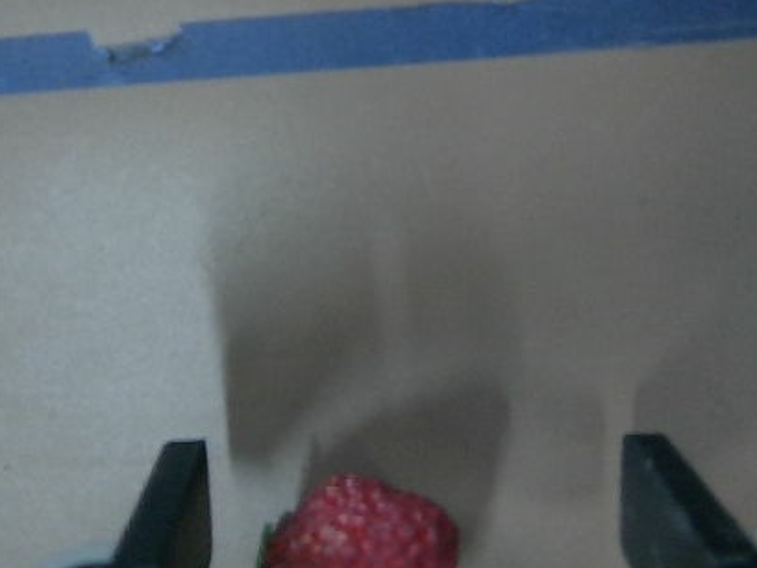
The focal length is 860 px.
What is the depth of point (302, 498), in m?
0.160
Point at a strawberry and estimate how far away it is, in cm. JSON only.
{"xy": [363, 541], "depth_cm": 13.3}
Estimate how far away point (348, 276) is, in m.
0.152
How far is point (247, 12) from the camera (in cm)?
14.6
